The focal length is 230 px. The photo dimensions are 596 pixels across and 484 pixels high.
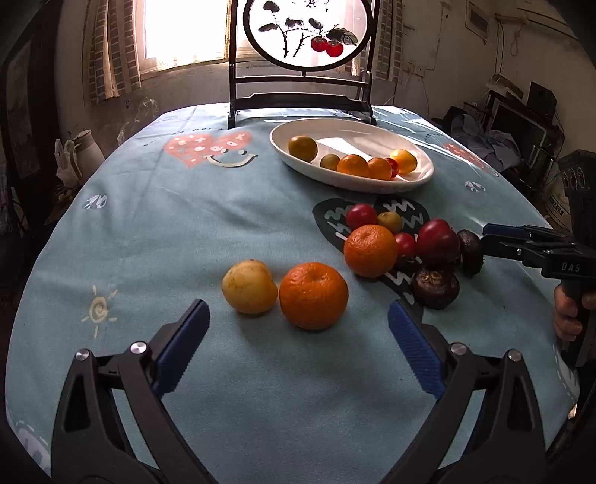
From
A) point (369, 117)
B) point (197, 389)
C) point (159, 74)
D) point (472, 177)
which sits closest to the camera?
point (197, 389)

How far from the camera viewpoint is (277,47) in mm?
403

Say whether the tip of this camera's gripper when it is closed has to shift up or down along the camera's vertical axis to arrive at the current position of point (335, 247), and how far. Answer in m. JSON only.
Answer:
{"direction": "up", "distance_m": 0.024}

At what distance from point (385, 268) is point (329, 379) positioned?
92mm

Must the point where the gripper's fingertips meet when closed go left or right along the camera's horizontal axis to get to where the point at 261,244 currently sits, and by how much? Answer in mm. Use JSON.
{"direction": "left", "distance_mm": 33}

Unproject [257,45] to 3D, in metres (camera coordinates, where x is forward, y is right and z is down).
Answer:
(0.395, -0.095, -0.450)

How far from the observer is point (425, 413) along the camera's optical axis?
0.100 meters

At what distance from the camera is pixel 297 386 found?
0.391 feet

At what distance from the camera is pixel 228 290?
141mm

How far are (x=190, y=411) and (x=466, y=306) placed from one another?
0.233m

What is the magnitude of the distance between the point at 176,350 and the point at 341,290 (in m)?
0.101

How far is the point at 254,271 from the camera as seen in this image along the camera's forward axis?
0.145m

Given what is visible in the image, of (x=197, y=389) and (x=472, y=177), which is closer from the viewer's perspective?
(x=197, y=389)

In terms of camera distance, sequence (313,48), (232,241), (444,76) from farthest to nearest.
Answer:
(444,76)
(313,48)
(232,241)

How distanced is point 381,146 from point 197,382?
441 mm

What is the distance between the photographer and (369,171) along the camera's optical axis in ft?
0.838

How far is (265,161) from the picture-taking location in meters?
0.321

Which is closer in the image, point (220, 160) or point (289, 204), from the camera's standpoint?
point (289, 204)

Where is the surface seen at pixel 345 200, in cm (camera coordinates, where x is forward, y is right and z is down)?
(25.9, 5.5, -4.2)

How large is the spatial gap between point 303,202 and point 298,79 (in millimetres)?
399

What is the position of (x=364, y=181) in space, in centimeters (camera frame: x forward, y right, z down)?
(23.1, 7.0, -5.8)

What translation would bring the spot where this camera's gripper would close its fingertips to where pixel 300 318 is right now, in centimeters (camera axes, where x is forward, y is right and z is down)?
(0.3, 0.2, 1.5)

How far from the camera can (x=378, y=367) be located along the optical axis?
129 mm

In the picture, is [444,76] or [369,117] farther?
[444,76]

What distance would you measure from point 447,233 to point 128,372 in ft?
0.696

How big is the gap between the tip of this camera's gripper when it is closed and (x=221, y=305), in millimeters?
64

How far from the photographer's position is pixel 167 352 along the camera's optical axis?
0.065 metres
